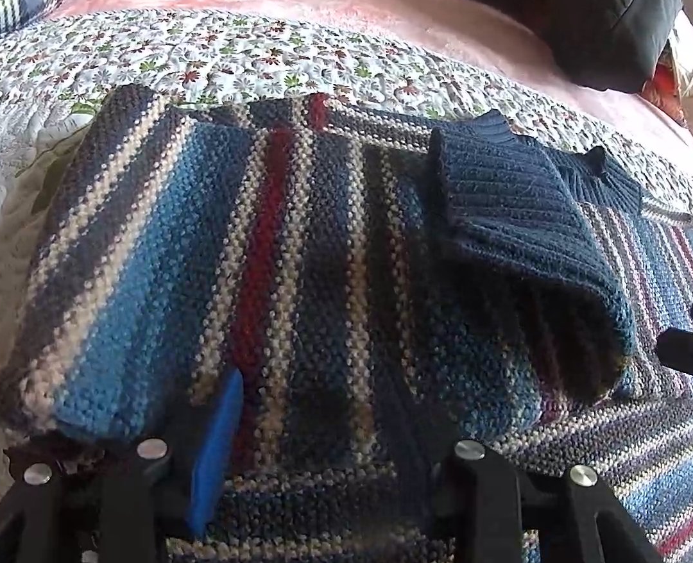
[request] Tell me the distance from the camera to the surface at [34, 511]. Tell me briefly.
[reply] 48 millimetres, roughly.
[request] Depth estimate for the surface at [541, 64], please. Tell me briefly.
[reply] I'd estimate 428 millimetres.
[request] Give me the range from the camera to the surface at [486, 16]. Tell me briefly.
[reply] It's 485 millimetres away.
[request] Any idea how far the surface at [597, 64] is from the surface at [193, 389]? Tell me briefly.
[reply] approx 542 millimetres
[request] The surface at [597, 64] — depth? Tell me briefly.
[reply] Its depth is about 367 millimetres.
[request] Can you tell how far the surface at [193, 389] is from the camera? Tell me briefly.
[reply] Around 112 millimetres.
